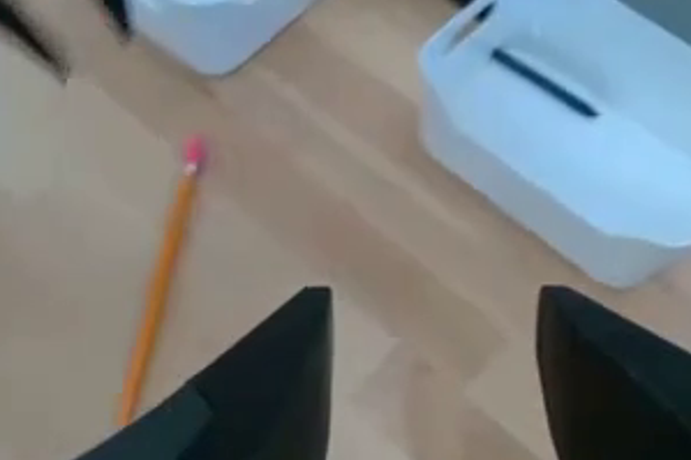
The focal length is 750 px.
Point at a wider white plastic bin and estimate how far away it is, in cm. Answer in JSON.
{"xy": [620, 179], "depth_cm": 51.2}
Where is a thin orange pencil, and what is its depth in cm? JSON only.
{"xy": [158, 290], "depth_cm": 45.3}
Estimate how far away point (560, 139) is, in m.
0.527
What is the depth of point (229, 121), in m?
0.524
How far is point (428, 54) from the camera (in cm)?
46.7
